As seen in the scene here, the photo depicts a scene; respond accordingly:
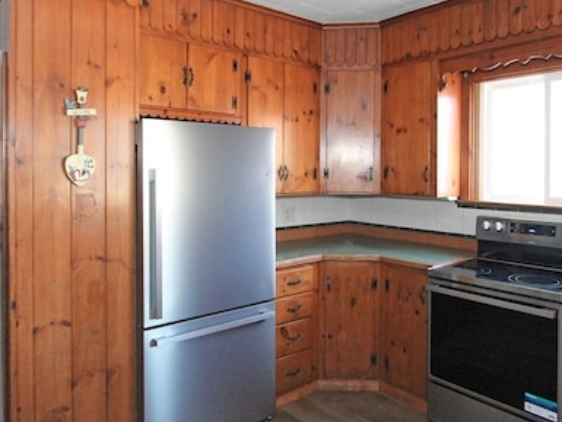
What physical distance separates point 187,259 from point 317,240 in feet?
4.86

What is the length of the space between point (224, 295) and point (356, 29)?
212 centimetres

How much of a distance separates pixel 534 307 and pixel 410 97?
1643mm

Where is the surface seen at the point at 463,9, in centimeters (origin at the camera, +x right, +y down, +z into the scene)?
(113, -124, 289)

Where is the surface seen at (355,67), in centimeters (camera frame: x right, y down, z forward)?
(54, -103, 345)

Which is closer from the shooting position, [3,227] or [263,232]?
[3,227]

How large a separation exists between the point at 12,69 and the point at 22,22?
20cm

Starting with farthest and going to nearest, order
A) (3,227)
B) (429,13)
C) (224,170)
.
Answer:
1. (429,13)
2. (224,170)
3. (3,227)

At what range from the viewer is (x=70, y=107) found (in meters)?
2.23

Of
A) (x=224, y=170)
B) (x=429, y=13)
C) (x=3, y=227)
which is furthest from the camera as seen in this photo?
(x=429, y=13)

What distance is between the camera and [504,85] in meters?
3.05

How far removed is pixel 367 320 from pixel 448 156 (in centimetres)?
121

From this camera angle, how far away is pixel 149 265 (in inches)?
92.9

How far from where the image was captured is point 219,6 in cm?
303

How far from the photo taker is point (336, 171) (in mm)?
3515

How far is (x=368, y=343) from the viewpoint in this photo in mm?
3141

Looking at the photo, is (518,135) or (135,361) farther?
(518,135)

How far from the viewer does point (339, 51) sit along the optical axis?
3482 mm

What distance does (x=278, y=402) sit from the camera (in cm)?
298

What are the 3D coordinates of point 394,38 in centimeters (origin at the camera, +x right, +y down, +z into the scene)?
(80, -120, 331)

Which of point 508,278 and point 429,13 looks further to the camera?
point 429,13

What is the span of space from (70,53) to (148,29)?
63 cm

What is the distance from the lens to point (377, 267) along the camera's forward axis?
10.1 feet
